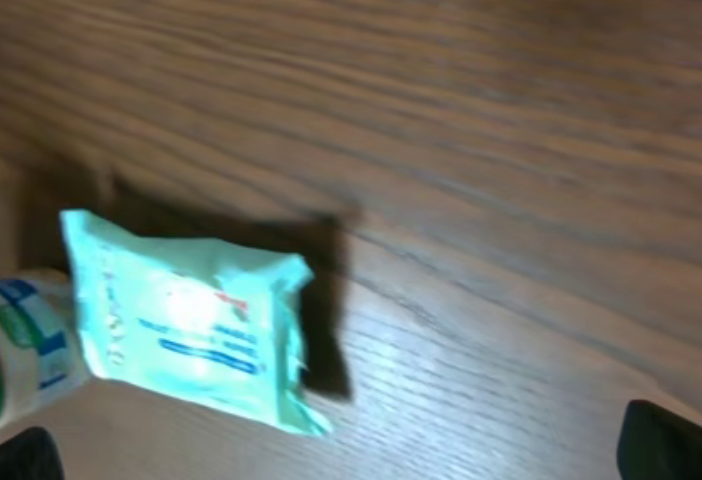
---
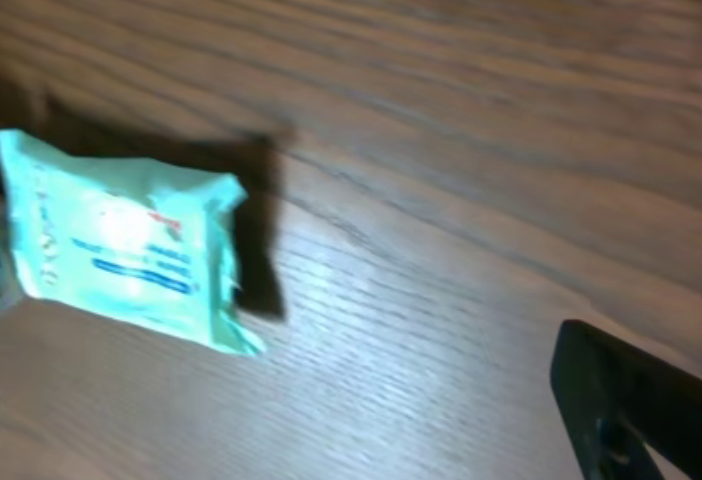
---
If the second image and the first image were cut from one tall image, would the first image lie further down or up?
Up.
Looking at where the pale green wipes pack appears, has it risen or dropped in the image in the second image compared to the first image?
Risen.
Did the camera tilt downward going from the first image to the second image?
Yes.
